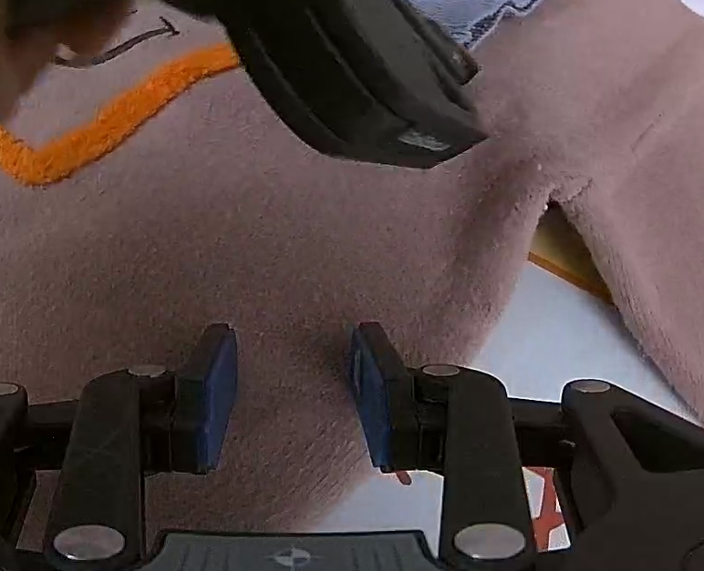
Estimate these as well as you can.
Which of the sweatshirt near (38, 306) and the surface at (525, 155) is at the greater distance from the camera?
It's the surface at (525, 155).
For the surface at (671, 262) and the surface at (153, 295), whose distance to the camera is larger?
The surface at (671, 262), by depth.
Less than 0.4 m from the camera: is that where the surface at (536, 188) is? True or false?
true
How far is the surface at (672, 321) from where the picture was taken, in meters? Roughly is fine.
Its depth is about 0.18 m.
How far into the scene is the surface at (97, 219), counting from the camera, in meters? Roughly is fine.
The camera is 0.19 m from the surface at (97, 219).
